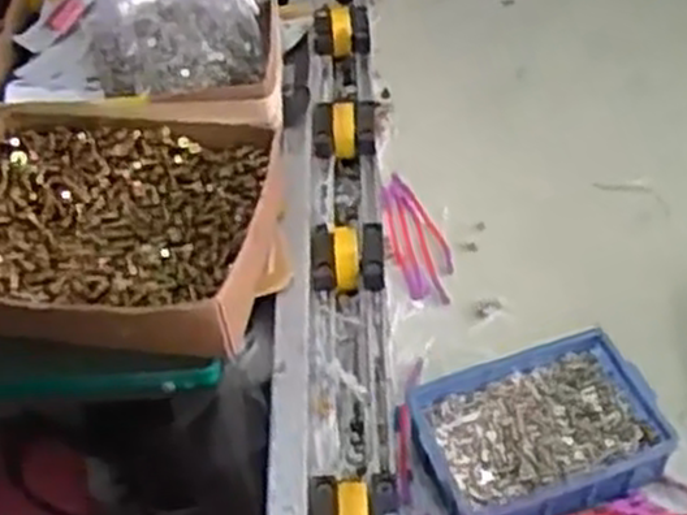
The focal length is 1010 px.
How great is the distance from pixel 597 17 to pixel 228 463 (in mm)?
600

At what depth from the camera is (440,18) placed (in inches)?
40.52

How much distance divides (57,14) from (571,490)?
1.752ft

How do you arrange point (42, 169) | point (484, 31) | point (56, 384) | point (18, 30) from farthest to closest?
point (484, 31)
point (18, 30)
point (42, 169)
point (56, 384)

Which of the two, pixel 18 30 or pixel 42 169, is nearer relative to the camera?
pixel 42 169

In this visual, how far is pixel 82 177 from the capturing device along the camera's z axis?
0.71 m

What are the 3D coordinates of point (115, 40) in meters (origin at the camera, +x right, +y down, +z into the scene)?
(-0.177, -0.167, 0.768)

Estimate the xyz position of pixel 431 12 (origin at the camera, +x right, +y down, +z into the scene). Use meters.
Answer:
(0.092, -0.256, 1.036)

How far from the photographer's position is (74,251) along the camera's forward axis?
672mm

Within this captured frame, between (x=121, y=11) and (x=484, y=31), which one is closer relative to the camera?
(x=121, y=11)

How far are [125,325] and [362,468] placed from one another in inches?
6.73

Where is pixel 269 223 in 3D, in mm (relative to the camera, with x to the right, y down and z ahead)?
(-51, -24, 693)

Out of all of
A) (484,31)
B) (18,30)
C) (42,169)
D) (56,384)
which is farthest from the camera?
(484,31)

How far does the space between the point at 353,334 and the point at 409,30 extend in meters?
0.41

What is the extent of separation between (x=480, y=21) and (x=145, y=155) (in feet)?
1.47

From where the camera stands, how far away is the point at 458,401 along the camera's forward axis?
2.163 feet

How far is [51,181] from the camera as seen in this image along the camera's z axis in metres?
0.71

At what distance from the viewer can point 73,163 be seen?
2.330 ft

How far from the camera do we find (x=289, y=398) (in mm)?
621

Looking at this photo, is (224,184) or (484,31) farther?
(484,31)

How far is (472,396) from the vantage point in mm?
661

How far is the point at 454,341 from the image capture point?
74.3cm

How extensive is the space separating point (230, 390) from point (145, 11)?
30.7 cm
